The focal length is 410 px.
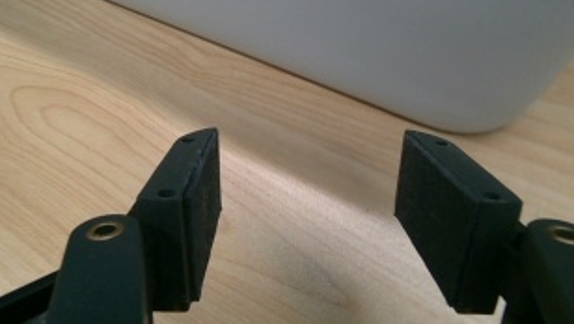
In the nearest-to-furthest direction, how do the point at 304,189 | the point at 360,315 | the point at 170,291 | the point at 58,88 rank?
1. the point at 170,291
2. the point at 360,315
3. the point at 304,189
4. the point at 58,88

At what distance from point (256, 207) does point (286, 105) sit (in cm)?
4.8

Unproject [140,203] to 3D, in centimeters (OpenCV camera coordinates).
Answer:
(-2.6, 0.7, 7.2)

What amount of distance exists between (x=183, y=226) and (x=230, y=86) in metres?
0.115

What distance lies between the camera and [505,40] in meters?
0.115

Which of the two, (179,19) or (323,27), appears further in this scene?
(179,19)

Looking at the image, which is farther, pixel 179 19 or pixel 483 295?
pixel 179 19

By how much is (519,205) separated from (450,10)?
6.5 centimetres

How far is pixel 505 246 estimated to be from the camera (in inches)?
2.90

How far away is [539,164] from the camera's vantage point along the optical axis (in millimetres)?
154

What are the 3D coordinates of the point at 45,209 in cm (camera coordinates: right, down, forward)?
(-9.2, 1.8, 15.2)

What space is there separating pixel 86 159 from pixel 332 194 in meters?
0.100

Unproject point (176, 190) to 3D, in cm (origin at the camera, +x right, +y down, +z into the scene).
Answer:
(-2.0, 0.5, 7.4)

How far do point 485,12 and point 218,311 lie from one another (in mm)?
119

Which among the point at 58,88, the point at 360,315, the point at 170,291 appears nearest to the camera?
the point at 170,291

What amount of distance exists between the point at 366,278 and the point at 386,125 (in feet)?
0.206

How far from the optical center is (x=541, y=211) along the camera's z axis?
0.476 feet

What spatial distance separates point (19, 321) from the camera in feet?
0.213

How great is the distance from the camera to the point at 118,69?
18.7 centimetres

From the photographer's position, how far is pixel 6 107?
178 millimetres

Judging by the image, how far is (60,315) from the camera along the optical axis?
0.052 metres

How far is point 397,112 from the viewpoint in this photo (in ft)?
0.540

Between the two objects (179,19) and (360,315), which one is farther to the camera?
(179,19)
